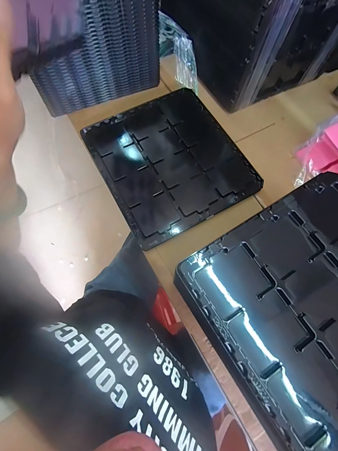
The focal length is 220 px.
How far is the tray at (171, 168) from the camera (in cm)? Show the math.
Edges: (110, 192), (225, 132)
Actual size ≈ 34.0 cm
Size in pixels = sqrt((225 - 110)^2 + (192 - 132)^2) = 130 px
Distance from the camera = focal length * actual size / size in pixels = 220 * 34.0 / 130 = 57.5 cm
